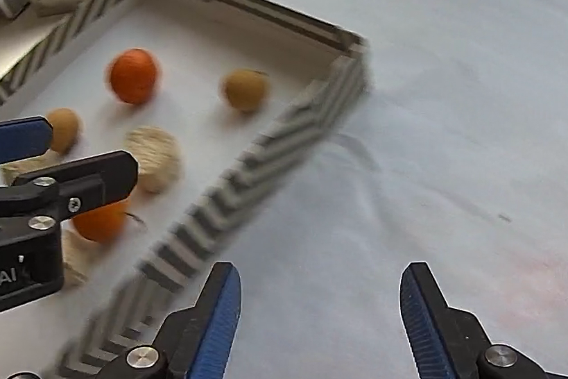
Shove the tan ball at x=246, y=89 toward the orange at x=134, y=73: does it go right or left in this picture?
A) right
B) left
B) left

Is it false that the orange at x=134, y=73 sits right of the photo's centre?
A) no
B) yes
B) yes

